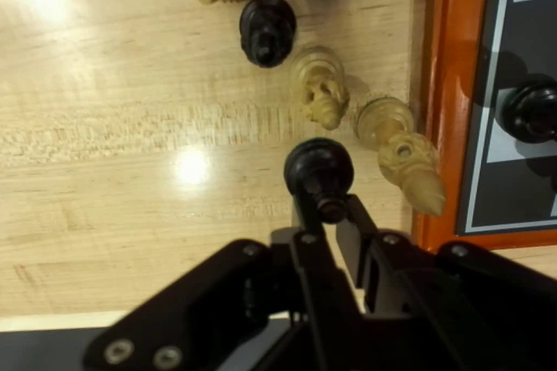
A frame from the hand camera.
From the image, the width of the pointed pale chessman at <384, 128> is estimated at 26 mm.
